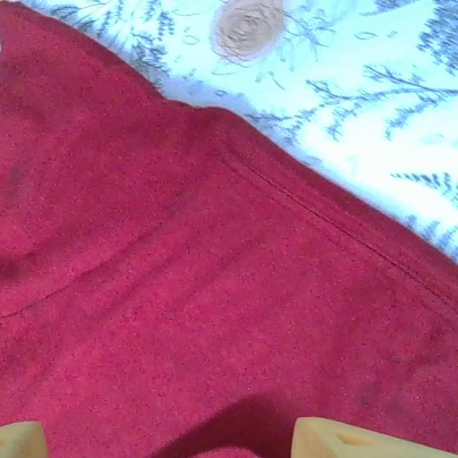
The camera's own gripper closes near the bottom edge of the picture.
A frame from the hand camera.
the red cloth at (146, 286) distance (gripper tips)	14.9 cm
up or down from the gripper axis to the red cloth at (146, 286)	down
